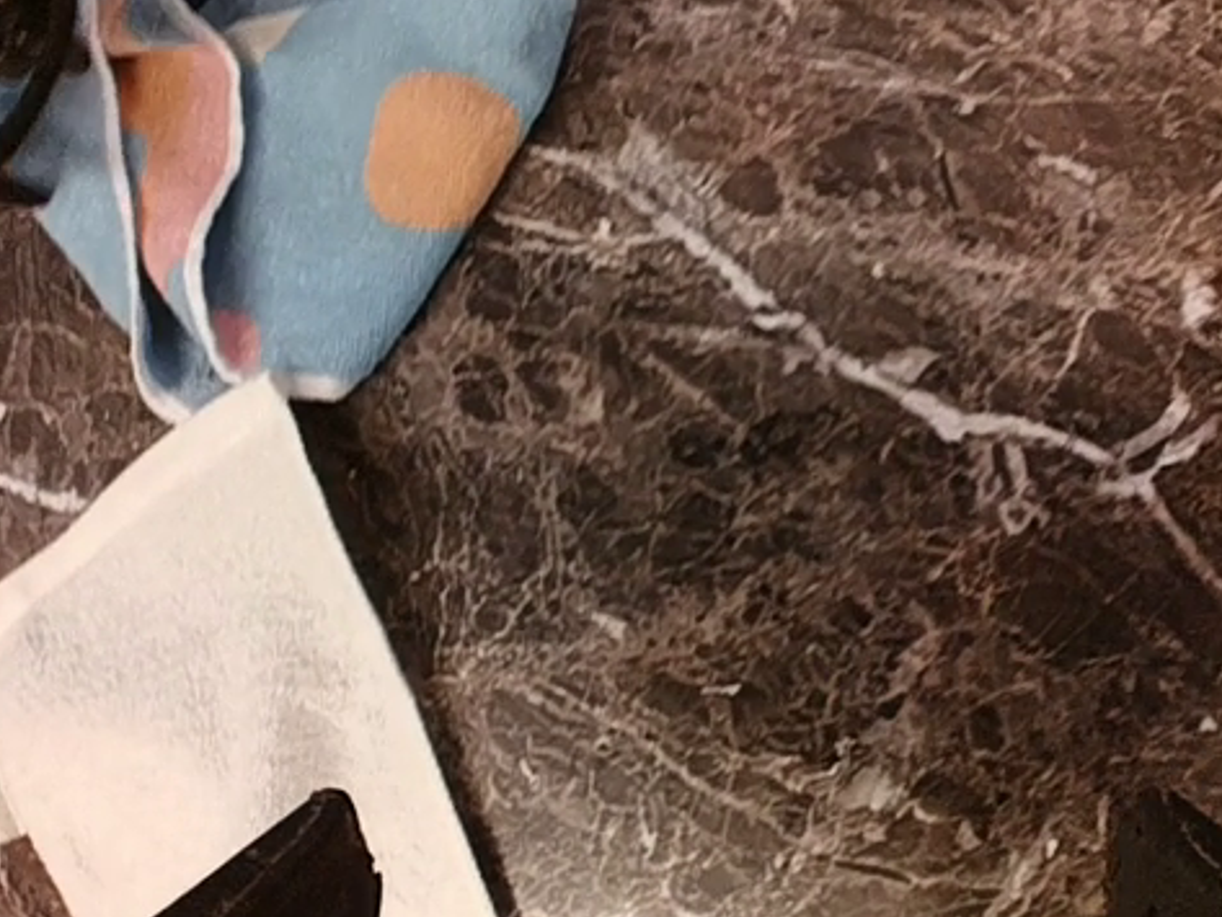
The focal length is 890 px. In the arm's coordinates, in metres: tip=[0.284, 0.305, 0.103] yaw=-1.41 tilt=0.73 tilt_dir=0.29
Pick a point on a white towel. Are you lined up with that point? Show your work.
White towel: at (184, 672)
Going straight down, the gripper lands at: (793, 758)
Gap right in the picture ≈ -0.167 m
Gap up in the picture ≈ 0.010 m
Picture right, in the arm's axes = (cos(yaw), sin(yaw)) = (cos(-1.41), sin(-1.41)) = (0.160, -0.987)
Picture up, in the arm's axes = (-sin(yaw), cos(yaw)) = (0.987, 0.160)
Move = gap right × picture right + gap up × picture up = -0.167 × (0.160, -0.987) + 0.010 × (0.987, 0.160) = (-0.017, 0.166) m
Goal = tip + move = (0.284, 0.305) + (-0.017, 0.166) = (0.267, 0.471) m
Length of the move = √((-0.017)² + 0.166²) = 0.167 m
Lined up (within 0.02 m)? 0.167 ≥ 0.02, so no
